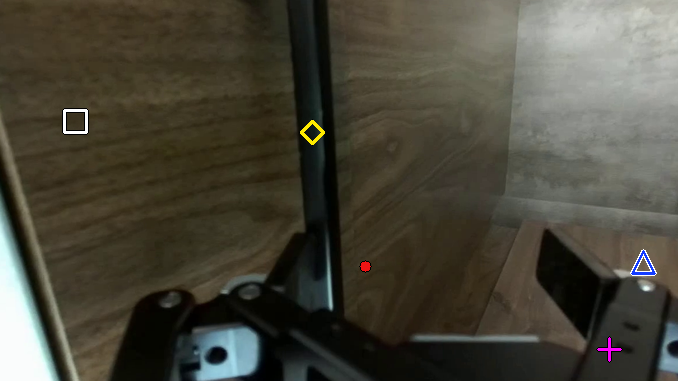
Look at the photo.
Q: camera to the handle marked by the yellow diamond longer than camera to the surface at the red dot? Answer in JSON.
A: {"value": false}
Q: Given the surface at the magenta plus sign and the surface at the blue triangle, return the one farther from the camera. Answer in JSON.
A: {"value": "surface at the blue triangle"}
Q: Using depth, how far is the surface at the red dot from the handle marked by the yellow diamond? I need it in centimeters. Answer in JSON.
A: {"value_cm": 15.0}
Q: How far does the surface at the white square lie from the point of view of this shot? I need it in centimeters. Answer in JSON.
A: {"value_cm": 10.2}
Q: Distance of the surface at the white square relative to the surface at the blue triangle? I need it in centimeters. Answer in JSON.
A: {"value_cm": 68.6}
